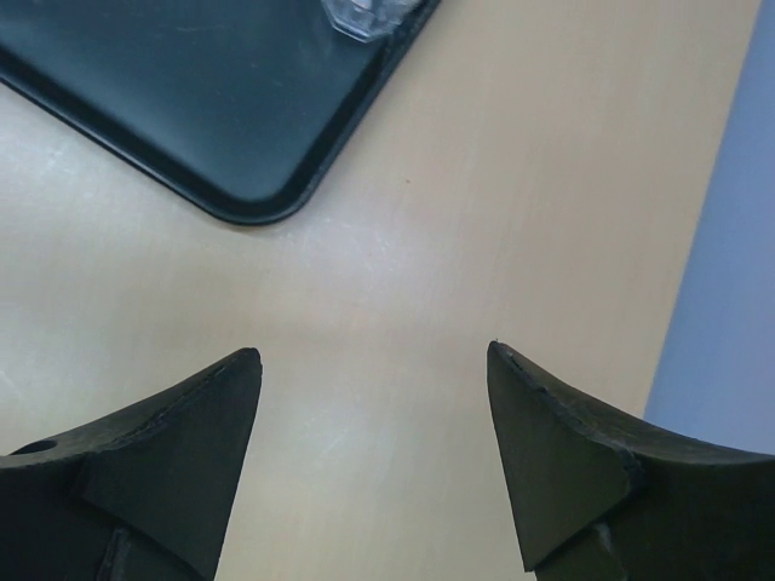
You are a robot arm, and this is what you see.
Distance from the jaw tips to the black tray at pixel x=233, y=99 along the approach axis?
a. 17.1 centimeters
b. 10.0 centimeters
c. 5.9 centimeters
a.
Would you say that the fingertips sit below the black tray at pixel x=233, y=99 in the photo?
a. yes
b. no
a.
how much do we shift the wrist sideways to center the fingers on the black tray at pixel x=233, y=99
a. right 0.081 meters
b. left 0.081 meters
b.
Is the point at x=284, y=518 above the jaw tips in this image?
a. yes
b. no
b.
